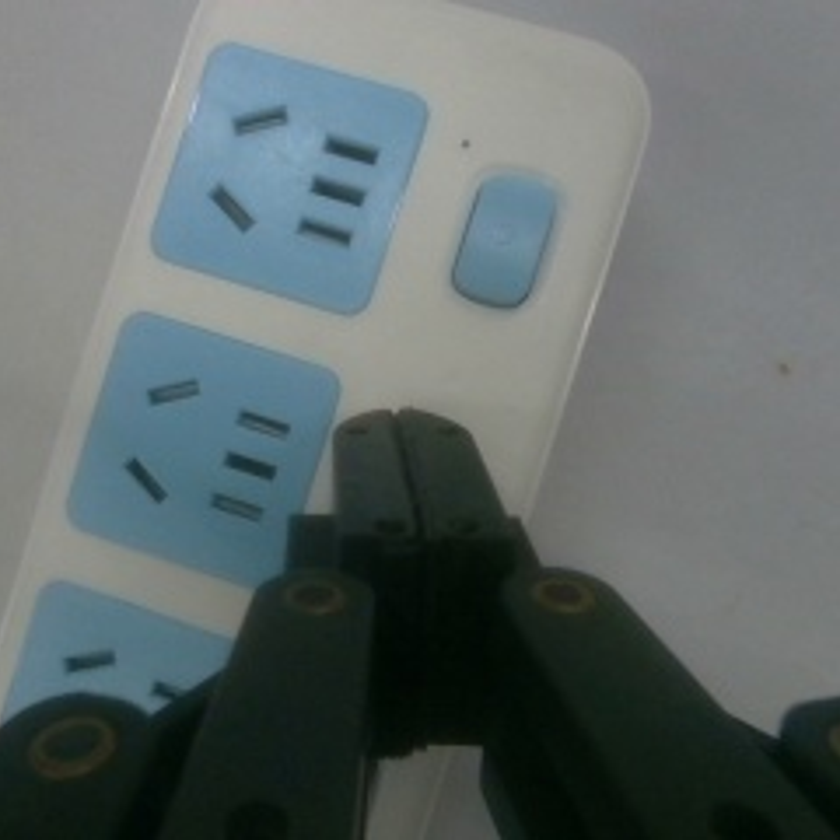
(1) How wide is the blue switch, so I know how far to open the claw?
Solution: About 0.4 in.
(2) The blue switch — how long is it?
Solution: About 0.7 in.
